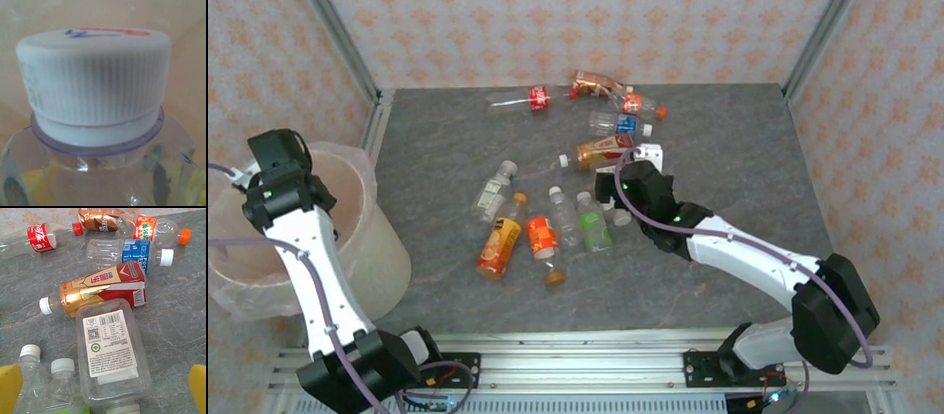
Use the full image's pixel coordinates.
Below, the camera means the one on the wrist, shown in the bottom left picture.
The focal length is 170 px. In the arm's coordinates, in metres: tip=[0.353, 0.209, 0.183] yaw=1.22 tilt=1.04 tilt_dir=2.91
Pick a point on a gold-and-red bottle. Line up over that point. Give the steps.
Gold-and-red bottle: pixel (103, 289)
Where the gripper would land: (126, 395)
Offset right in the image ≈ -0.024 m
Offset up in the image ≈ 0.147 m
Image right, in the arm's axes = (cos(yaw), sin(yaw)) = (cos(1.22), sin(1.22)) = (0.344, 0.939)
Image up, in the arm's axes = (-sin(yaw), cos(yaw)) = (-0.939, 0.344)
Move = offset right × image right + offset up × image up = -0.024 × (0.344, 0.939) + 0.147 × (-0.939, 0.344) = (-0.146, 0.028) m
New position = tip + move = (0.353, 0.209) + (-0.146, 0.028) = (0.207, 0.237) m
Length of the move = √((-0.146)² + 0.028²) = 0.149 m
Lined up to begin with (within 0.02 m)? 0.149 ≥ 0.02, so no
